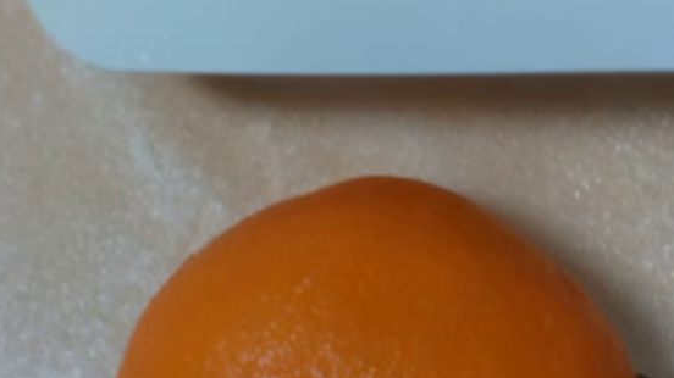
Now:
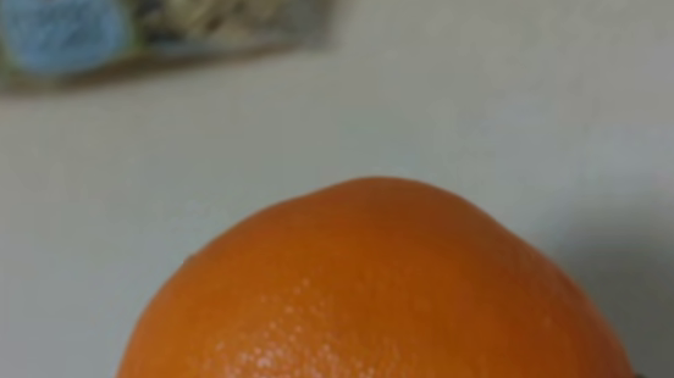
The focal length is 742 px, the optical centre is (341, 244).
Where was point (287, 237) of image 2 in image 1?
moved
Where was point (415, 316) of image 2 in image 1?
moved
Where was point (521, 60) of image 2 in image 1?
out of view
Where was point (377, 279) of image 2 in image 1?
moved
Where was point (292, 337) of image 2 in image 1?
moved
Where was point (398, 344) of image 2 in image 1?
moved
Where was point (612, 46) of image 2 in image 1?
out of view
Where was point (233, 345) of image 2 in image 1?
moved
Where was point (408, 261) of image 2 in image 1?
moved
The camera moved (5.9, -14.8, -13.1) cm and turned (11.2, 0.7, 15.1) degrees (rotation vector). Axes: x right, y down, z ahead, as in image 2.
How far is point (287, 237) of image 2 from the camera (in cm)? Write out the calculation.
Match in image 1: it moved, so can't triangulate
Depth: about 8.7 cm
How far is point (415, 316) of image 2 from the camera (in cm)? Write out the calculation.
Match in image 1: it moved, so can't triangulate
Depth: about 8.1 cm
